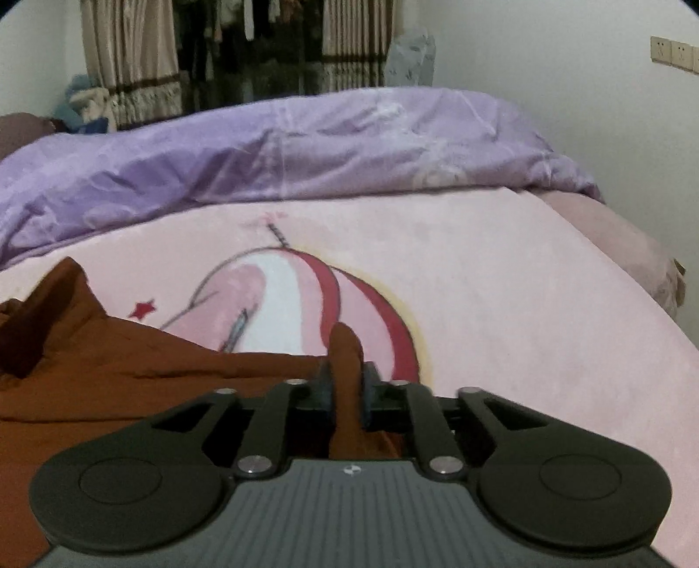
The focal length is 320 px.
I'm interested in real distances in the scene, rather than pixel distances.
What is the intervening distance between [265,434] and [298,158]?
0.37 meters

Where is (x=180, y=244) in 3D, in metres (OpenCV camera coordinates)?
(-0.179, -0.050, 0.308)

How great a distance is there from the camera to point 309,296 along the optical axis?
0.24 meters

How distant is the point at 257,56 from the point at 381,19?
49.22 inches

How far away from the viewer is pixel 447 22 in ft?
4.70

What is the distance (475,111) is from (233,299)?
0.63 meters

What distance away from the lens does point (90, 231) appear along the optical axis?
13.62 inches

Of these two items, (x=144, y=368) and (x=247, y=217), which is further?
(x=247, y=217)

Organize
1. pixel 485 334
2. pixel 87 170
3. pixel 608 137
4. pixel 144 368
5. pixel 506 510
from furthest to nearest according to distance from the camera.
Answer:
pixel 608 137 > pixel 87 170 > pixel 485 334 > pixel 144 368 > pixel 506 510

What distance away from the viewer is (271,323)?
0.708 feet

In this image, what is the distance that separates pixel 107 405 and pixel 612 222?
59.2cm

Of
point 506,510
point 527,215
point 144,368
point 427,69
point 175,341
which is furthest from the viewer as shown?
point 427,69

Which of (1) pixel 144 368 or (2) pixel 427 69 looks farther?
(2) pixel 427 69

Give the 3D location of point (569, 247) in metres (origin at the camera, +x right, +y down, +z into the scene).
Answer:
(0.230, -0.047, 0.288)

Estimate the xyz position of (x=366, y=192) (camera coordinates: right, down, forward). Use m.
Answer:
(0.018, -0.119, 0.383)

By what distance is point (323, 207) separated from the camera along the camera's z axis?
0.36 metres

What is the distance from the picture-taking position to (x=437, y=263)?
0.869ft

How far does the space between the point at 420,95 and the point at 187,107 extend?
2174 mm

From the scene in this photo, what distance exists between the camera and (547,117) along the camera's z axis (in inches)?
39.49

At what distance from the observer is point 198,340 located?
0.20 meters

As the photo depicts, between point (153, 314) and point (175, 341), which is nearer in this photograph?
point (175, 341)

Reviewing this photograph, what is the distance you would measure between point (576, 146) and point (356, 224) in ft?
3.63

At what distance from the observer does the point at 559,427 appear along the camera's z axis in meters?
0.06
